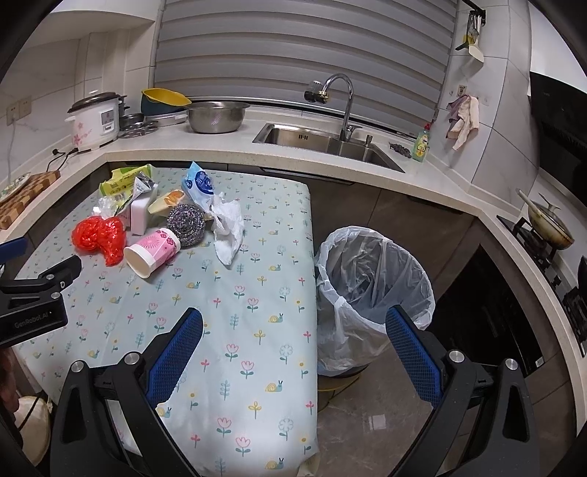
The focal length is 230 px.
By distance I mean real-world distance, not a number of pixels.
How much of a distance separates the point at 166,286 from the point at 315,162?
0.524 meters

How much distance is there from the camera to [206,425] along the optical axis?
6.91 inches

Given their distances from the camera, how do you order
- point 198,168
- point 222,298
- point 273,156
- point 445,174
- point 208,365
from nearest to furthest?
point 208,365
point 222,298
point 198,168
point 273,156
point 445,174

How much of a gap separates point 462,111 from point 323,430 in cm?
158.5

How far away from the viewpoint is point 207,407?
0.192 meters

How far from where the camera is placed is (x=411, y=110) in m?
1.019

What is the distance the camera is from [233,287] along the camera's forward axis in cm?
33.1

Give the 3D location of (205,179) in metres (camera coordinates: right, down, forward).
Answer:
(-0.176, -0.131, 0.411)

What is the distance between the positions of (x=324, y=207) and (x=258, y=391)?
0.629 meters

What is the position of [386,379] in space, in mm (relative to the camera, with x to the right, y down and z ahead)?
(451, 657, 920)

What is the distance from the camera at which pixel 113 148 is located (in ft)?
1.960

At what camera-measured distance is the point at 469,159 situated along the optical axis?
782 millimetres

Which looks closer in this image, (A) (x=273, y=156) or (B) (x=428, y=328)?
(A) (x=273, y=156)

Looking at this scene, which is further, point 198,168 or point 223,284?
point 198,168

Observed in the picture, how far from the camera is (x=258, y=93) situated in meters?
0.993

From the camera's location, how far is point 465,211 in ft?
2.389

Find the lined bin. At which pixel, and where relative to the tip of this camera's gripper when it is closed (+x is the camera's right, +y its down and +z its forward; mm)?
(371,293), offset (202, 89, 446)

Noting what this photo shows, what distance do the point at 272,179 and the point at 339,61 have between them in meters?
0.840
